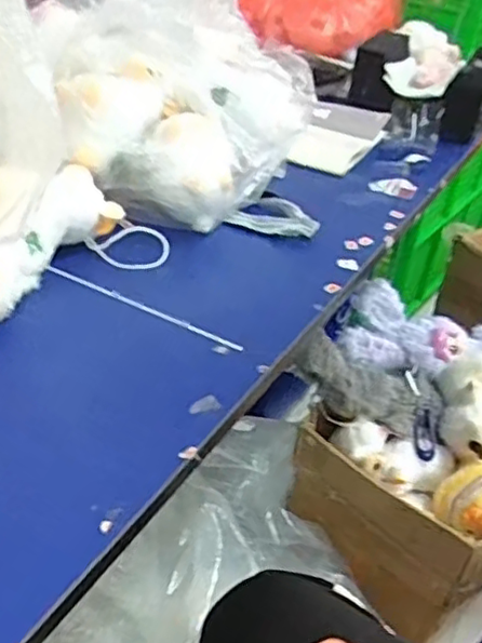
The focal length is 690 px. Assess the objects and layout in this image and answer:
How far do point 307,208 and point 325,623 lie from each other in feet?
1.15

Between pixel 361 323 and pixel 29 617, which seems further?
pixel 361 323

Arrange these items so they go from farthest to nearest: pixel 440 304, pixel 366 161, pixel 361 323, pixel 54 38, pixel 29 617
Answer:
pixel 440 304 > pixel 361 323 > pixel 366 161 > pixel 54 38 > pixel 29 617

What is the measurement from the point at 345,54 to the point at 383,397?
43.6cm

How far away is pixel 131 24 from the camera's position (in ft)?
1.79

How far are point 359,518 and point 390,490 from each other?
0.209 feet

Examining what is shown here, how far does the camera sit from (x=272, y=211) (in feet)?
2.07

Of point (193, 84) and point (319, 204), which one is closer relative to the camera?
point (193, 84)

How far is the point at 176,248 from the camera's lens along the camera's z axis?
23.98 inches

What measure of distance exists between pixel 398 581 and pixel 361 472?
145mm

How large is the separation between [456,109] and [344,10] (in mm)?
215

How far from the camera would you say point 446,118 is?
31.36 inches

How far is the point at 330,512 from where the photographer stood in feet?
2.80

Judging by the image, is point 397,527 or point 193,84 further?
point 397,527

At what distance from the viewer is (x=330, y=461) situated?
2.681ft

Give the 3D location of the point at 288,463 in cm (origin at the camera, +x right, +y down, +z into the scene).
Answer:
(6.0, 18.2, 87.4)

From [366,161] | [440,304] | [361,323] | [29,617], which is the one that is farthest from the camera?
[440,304]

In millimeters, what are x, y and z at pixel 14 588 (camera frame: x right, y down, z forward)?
(-140, 165, 402)

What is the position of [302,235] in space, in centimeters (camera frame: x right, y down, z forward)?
(5.1, -7.2, 60.3)

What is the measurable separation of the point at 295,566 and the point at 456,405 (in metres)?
0.27

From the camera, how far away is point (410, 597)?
31.63 inches

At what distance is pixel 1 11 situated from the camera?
371 mm

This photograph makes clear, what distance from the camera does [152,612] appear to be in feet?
2.01
